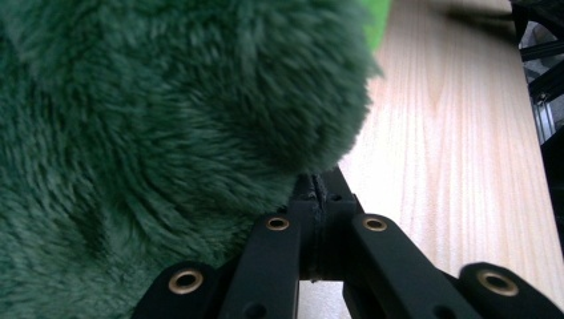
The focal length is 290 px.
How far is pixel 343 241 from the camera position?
7.7cm

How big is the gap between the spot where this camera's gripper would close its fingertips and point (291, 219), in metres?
0.041

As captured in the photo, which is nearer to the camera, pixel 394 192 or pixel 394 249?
pixel 394 249

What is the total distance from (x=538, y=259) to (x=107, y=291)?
0.177m

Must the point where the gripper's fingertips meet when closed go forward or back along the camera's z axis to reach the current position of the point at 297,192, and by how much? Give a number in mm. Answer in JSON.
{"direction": "back", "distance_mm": 30}

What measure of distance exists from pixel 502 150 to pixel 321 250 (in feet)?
0.460

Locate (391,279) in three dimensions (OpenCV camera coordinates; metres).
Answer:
(0.020, 0.022, 0.053)

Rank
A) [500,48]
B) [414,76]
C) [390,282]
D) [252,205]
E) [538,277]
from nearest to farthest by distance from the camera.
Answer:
[390,282], [252,205], [538,277], [414,76], [500,48]

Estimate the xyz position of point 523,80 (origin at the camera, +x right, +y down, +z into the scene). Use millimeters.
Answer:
(160, -53, 190)

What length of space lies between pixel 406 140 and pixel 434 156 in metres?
0.016

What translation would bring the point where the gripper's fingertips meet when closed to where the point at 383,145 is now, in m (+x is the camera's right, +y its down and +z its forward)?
(0.041, -0.015, 0.031)

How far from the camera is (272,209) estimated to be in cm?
7.7

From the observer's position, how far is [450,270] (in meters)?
0.123

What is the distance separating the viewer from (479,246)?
0.429 feet

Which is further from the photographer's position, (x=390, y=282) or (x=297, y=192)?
(x=297, y=192)

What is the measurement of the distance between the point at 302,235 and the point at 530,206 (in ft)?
0.457

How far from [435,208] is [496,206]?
0.117ft

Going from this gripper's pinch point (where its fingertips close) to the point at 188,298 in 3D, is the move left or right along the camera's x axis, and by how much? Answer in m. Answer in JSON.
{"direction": "left", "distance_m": 0.027}

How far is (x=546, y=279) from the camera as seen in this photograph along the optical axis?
0.428 feet

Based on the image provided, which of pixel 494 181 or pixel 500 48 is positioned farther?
pixel 500 48

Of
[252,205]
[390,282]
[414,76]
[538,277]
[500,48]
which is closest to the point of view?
[390,282]

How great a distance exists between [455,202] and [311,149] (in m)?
0.110

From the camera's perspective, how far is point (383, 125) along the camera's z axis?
0.149 meters

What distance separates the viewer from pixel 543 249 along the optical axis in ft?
0.450

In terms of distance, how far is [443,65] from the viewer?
180 mm

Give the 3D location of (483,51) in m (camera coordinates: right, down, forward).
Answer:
(0.137, -0.074, 0.195)

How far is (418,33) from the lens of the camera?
0.188 metres
